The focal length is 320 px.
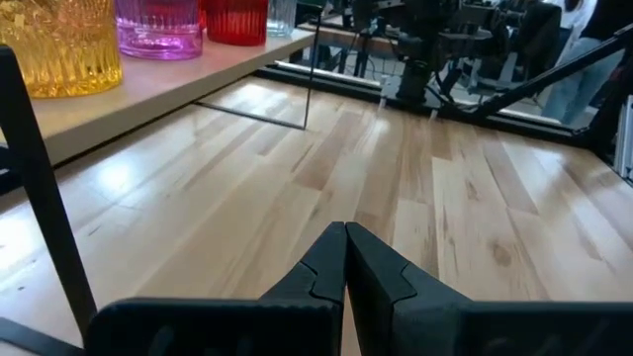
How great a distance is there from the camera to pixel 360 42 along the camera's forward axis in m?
1.62

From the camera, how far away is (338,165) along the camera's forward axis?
1.430 ft

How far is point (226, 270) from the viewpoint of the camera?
261 millimetres

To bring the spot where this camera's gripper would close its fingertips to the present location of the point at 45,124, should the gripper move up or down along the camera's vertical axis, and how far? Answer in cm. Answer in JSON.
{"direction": "up", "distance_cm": 4.2}

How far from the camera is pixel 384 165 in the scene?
1.490 feet

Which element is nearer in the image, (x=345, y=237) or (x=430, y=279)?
(x=430, y=279)

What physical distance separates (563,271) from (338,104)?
1.516ft

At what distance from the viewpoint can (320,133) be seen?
1.688 ft

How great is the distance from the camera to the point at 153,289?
0.24 meters

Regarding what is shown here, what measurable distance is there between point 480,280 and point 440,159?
24.4cm

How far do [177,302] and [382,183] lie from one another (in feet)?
1.27

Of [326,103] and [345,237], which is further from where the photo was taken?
[326,103]

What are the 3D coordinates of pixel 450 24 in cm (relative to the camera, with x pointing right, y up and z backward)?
(24.2, 28.7, -58.2)

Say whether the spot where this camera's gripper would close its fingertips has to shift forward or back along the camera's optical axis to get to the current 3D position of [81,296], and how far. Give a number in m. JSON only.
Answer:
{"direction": "forward", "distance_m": 0.032}

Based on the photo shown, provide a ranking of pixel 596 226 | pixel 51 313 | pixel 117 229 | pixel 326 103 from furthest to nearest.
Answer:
pixel 326 103 → pixel 596 226 → pixel 117 229 → pixel 51 313

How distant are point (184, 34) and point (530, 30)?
3.16 m

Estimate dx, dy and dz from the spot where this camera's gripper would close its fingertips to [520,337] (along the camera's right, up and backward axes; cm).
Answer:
(1.3, 0.1, 7.3)

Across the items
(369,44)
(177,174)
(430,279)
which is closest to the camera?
(430,279)

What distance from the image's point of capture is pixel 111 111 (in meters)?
0.15

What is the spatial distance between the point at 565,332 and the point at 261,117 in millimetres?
528

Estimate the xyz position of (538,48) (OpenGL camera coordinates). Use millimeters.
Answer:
(1813, 1087, -2611)

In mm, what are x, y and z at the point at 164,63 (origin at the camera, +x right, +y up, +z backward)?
(-107, 82, -222)

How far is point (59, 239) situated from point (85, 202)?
0.712 ft

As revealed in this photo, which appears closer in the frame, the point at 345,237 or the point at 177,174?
the point at 345,237

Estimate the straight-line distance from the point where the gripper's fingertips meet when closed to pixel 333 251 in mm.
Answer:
30

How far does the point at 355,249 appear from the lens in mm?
84

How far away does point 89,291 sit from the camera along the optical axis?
0.15m
